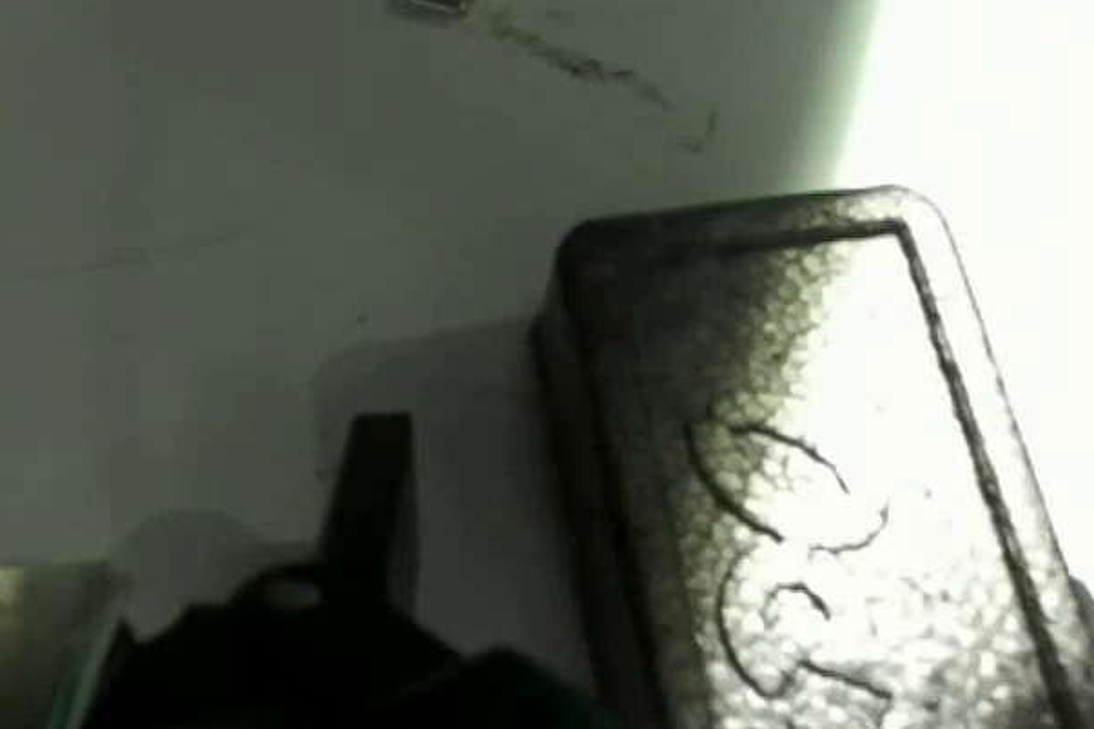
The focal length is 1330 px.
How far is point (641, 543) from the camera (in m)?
0.144
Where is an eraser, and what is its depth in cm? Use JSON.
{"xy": [800, 430], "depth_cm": 15.2}
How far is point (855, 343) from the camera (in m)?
0.158
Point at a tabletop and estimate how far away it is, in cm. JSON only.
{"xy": [202, 138], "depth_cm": 20.6}
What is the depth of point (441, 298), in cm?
19.2
